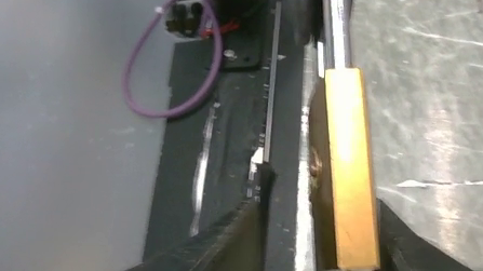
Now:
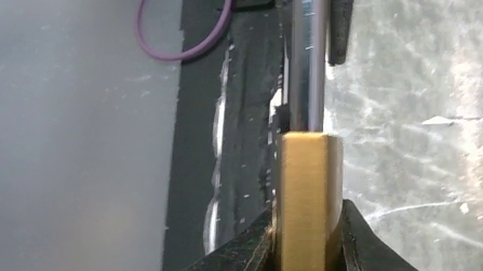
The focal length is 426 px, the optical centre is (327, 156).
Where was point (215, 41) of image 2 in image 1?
[202, 100]
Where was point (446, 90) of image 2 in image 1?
[421, 155]
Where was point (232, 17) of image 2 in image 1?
[220, 77]
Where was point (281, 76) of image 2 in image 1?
[263, 135]
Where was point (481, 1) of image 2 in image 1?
[453, 73]
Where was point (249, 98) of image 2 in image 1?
[231, 155]
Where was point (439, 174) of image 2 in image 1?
hidden
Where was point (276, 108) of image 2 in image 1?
[256, 165]
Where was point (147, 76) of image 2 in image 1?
[132, 129]
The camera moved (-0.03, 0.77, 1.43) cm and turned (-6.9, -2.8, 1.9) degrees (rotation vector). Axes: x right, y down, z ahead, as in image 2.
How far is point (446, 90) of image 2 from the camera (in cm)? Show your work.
Match in image 1: (421, 155)
Lens distortion: small
Corrected for the turn = (421, 155) rotated by (6.9, 2.8, -1.9) degrees = (443, 100)
Disparity in y = 100 − 90 = 10 px
Pixels from centre = 100 − 156 = -56 px
Depth = (focal length × move down − pixels from centre × move ahead) ÷ disparity = (426 × 0.77 − (-56) × 1.43) ÷ 10 = (328.02 − (-80.08)) ÷ 10 = 408.1 ÷ 10 = 40.8 cm
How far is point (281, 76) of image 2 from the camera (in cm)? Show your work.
Match in image 1: (263, 135)
Lens distortion: small
Corrected for the turn = (263, 135) rotated by (6.9, 2.8, -1.9) degrees = (282, 85)
Disparity in y = 85 − 76 = 9 px, too small to triangulate
Estimated depth ≈ 45.6 cm
